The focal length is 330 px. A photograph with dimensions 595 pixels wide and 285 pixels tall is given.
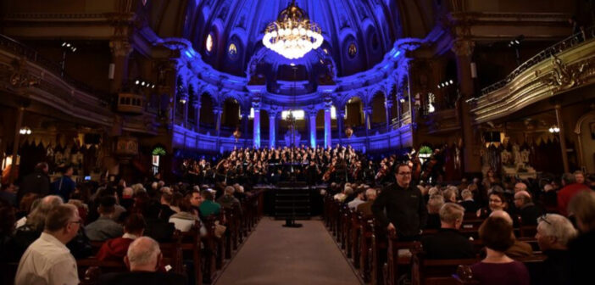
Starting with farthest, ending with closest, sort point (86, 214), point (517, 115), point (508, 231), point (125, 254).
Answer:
point (517, 115) → point (86, 214) → point (125, 254) → point (508, 231)

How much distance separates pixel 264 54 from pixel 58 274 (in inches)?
1107

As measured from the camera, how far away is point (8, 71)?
10273 millimetres

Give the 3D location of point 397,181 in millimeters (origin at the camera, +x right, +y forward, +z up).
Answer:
(1351, 4492, -519)

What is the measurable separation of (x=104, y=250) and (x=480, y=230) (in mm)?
3289

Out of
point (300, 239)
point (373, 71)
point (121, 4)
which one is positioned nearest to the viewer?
point (300, 239)

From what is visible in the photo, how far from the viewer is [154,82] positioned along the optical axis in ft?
67.3

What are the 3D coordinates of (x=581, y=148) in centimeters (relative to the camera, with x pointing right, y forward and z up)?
(1228, 1442, -24)

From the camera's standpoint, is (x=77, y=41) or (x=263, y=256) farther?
(x=77, y=41)

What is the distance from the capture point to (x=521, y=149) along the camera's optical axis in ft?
56.5

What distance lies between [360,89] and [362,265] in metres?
23.1

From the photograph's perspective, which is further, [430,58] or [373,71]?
[373,71]

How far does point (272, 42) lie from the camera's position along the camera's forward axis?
19.4 meters

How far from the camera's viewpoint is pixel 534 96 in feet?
38.2

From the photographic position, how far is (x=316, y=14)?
94.6 feet

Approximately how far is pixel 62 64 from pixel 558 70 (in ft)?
74.8

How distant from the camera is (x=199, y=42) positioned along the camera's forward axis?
23.8 meters

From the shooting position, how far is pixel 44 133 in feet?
56.5

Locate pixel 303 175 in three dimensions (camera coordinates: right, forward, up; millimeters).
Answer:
(300, 18188, -1777)

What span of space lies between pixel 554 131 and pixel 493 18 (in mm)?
6470

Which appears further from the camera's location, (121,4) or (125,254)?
(121,4)

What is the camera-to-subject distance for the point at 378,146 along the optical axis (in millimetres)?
25781

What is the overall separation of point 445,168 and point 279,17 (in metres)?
12.7
